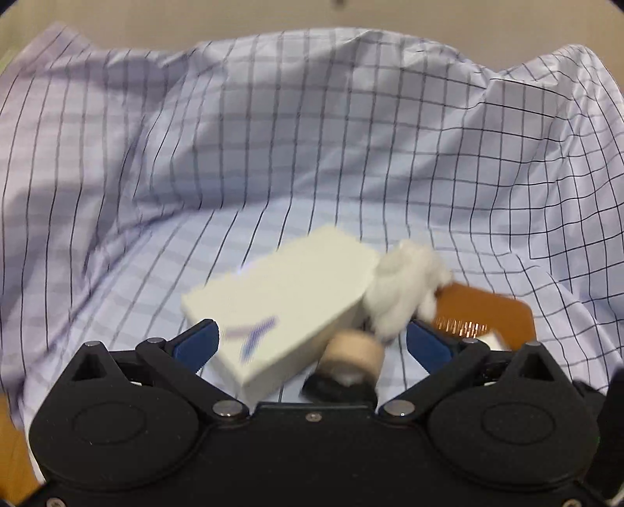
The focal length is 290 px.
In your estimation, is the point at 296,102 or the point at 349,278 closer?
the point at 349,278

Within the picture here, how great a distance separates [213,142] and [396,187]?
10.53 inches

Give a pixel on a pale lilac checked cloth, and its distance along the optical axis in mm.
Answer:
(273, 137), 375 mm

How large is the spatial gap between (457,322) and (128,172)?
46.8cm

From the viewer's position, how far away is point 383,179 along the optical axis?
0.411m

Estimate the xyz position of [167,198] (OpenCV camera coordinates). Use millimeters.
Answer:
(-220, -82, 388)

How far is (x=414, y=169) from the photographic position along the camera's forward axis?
38.9cm

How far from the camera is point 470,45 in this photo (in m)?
0.331

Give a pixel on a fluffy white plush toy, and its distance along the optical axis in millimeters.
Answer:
(406, 285), 243 millimeters

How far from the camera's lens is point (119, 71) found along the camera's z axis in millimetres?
305

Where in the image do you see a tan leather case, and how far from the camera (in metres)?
[488,312], 0.262 metres

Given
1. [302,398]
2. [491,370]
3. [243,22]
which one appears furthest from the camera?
[243,22]

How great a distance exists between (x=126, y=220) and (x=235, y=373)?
295mm

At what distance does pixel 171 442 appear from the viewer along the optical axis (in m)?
0.044

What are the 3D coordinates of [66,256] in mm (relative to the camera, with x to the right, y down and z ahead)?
(-292, 3, 248)

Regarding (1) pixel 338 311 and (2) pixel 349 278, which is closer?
(1) pixel 338 311

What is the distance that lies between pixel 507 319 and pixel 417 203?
0.223m

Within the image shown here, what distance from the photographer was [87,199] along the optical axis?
26.7cm

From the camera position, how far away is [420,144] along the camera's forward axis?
1.250ft

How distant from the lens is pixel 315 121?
14.96 inches
